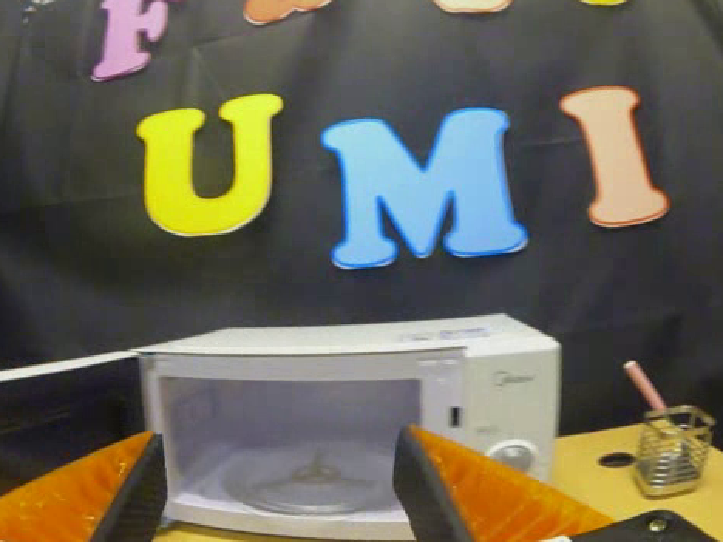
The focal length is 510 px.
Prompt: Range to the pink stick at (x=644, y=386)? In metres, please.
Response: 0.525 m

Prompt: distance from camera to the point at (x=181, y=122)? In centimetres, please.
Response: 95.1 cm

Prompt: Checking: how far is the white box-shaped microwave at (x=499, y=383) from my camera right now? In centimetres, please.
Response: 37.9 cm

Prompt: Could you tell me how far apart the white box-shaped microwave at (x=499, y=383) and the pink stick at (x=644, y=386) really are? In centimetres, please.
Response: 28.3 cm

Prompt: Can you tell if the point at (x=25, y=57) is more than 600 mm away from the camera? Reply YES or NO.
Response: YES

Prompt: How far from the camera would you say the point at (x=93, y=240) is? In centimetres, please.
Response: 96.1 cm

